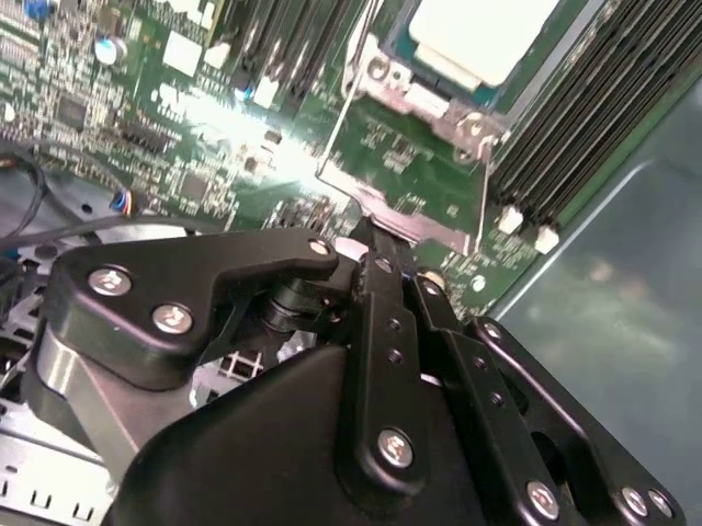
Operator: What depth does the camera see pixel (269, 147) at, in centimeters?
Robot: The camera is 19.3 centimeters from pixel (269, 147).
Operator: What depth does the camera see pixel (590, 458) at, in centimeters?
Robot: The camera is 8.9 centimeters from pixel (590, 458).
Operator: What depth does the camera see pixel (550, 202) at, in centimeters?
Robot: The camera is 19.8 centimeters from pixel (550, 202).
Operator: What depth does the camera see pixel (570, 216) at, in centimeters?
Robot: The camera is 20.4 centimeters from pixel (570, 216).
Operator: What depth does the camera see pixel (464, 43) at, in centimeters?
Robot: The camera is 16.2 centimeters from pixel (464, 43).
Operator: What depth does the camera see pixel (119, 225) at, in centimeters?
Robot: The camera is 20.2 centimeters from pixel (119, 225).
